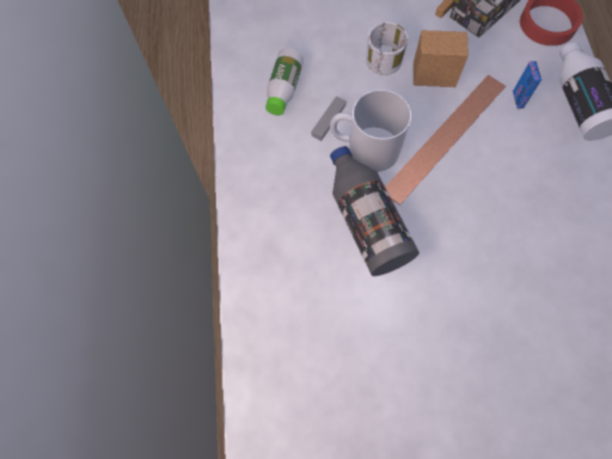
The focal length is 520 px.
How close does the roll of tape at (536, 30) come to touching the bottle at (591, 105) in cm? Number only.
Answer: 3.2
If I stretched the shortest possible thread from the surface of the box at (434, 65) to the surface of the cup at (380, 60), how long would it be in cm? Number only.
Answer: 1.6
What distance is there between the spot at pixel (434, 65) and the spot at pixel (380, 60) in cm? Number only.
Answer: 8.2
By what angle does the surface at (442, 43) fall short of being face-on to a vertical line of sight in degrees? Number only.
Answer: 0
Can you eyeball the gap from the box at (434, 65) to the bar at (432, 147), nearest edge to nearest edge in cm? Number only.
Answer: 2.5
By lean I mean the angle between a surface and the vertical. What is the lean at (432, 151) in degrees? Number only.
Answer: 90
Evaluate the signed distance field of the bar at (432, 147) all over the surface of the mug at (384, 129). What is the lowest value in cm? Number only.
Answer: 1.3
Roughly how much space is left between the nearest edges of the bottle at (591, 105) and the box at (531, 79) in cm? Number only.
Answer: 5.4
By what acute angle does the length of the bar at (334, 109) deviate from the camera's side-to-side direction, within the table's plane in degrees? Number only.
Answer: 58
